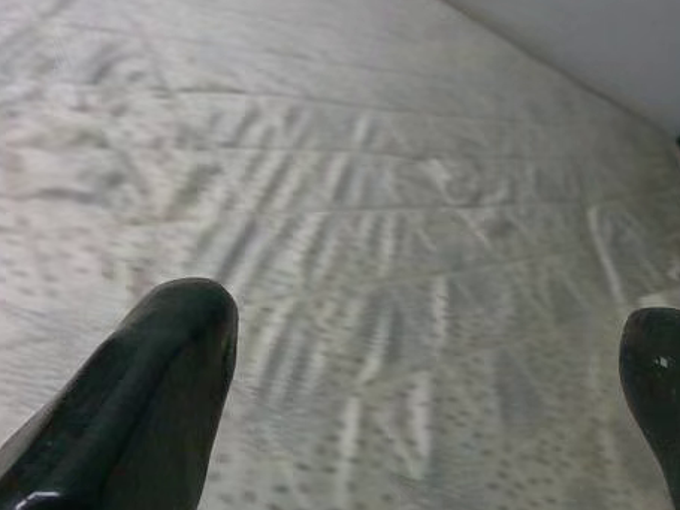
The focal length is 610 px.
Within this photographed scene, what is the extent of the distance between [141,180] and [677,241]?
866mm

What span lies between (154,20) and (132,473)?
2.526 feet

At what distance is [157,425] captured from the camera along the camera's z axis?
0.07 m

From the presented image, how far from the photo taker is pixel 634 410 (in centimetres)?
9.5

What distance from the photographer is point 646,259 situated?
35.58 inches

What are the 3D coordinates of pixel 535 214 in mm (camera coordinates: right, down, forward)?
(276, -57, 843)

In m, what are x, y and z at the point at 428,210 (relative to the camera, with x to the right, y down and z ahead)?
(0.106, -0.053, 0.726)

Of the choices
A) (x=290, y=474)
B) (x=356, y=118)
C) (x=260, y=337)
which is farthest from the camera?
(x=356, y=118)

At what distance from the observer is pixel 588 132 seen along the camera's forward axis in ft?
3.77

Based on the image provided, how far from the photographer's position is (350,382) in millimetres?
500

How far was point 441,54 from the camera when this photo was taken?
1.08 metres

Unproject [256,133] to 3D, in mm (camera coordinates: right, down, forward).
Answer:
(-89, -130, 680)

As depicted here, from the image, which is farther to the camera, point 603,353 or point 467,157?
point 467,157

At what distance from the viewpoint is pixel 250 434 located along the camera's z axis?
1.416ft

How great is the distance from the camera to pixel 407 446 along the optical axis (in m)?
0.48

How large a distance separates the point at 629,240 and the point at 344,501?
2.294 feet

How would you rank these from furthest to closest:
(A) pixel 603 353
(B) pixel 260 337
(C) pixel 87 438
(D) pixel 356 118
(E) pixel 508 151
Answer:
1. (E) pixel 508 151
2. (D) pixel 356 118
3. (A) pixel 603 353
4. (B) pixel 260 337
5. (C) pixel 87 438

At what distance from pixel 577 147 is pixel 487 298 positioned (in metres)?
0.55

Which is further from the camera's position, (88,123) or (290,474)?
(88,123)

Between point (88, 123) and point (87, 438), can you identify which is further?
point (88, 123)

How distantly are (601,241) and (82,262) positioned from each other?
705mm

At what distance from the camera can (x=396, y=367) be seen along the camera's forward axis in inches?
21.00

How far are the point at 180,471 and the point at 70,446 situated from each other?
0.82 inches
